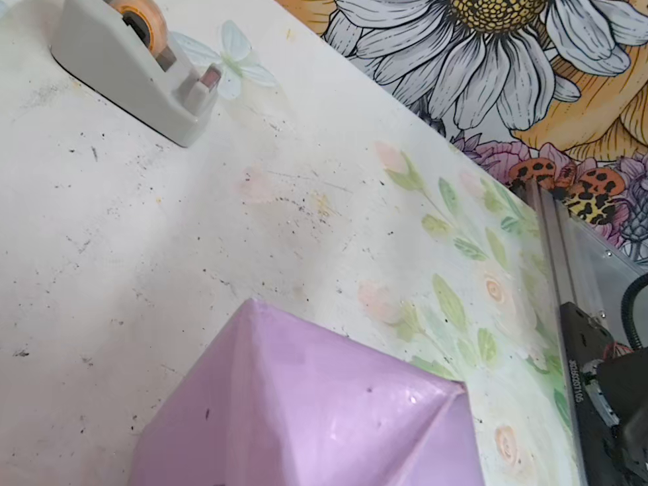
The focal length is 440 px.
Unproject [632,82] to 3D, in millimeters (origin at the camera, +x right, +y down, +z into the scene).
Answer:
(351, -175, 616)

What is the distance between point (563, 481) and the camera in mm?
392

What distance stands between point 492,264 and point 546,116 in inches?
9.84

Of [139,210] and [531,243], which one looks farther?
[531,243]

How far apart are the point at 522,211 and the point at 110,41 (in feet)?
1.735

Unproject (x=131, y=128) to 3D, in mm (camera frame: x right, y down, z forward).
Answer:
(-139, -77, 302)

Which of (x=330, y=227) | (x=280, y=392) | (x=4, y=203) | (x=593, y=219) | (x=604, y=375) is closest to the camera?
(x=280, y=392)

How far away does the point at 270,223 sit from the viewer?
0.340m

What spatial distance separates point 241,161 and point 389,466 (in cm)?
28.3

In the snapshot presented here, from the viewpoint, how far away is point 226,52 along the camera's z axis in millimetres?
425

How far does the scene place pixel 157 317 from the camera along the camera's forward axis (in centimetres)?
24.2

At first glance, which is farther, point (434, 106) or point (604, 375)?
point (434, 106)

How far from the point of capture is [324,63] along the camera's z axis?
0.531 meters

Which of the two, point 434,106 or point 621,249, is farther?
point 621,249

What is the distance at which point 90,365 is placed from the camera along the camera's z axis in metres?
0.206

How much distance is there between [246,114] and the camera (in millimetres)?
391

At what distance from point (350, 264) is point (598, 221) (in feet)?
1.694

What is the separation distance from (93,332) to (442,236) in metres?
0.357

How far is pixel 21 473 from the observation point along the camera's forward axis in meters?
0.166

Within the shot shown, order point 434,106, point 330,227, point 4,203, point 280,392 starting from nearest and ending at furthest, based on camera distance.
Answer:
1. point 280,392
2. point 4,203
3. point 330,227
4. point 434,106

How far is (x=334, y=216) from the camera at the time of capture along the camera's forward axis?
1.281 ft

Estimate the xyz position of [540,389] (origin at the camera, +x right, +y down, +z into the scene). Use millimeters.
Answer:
(186, 123, 441)

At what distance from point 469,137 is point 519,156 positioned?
7.1 cm
